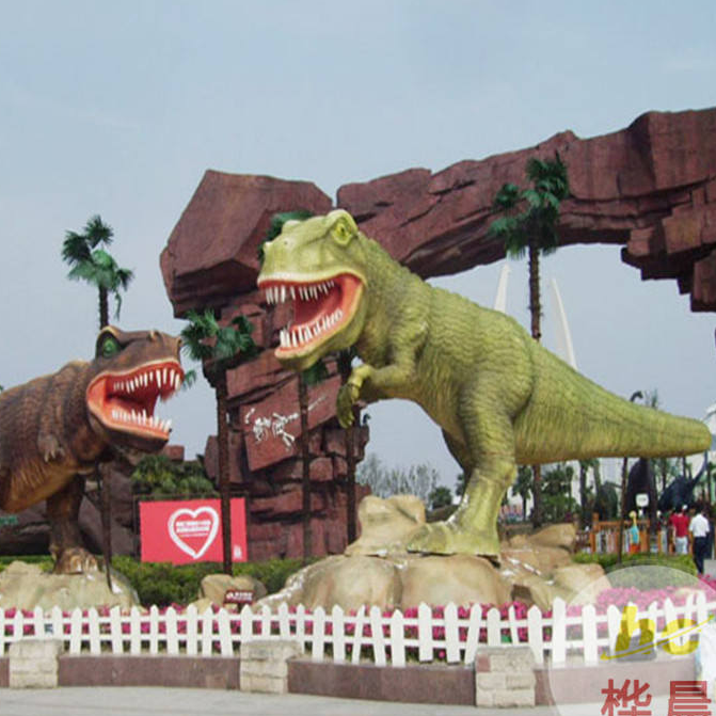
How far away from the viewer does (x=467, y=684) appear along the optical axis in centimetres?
708

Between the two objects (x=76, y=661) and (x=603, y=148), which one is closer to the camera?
(x=76, y=661)

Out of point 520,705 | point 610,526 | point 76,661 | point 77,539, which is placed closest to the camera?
point 520,705

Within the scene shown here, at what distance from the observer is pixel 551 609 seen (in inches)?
325

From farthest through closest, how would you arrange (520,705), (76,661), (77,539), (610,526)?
1. (610,526)
2. (77,539)
3. (76,661)
4. (520,705)

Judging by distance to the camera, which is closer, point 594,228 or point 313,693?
point 313,693

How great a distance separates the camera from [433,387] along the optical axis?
9.75m

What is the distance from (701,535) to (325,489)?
1178 cm

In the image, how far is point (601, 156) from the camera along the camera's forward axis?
25156mm

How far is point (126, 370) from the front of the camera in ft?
32.0

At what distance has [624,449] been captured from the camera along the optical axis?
416 inches

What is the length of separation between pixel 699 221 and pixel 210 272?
12084mm

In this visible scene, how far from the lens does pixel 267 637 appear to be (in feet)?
27.0

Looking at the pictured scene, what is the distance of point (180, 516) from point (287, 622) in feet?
43.0

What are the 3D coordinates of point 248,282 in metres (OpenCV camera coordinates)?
(-2.89, -1.99, 27.46)

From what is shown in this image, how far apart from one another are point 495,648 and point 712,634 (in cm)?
149

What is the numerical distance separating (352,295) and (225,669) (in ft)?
11.0

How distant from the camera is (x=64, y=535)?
10.8 meters

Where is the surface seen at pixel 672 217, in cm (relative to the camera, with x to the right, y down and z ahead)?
(686, -307, 2281)

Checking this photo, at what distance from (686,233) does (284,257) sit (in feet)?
51.3

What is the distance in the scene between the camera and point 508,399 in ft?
31.6

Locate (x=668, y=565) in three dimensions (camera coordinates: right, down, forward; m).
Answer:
(3.60, 2.40, 12.10)
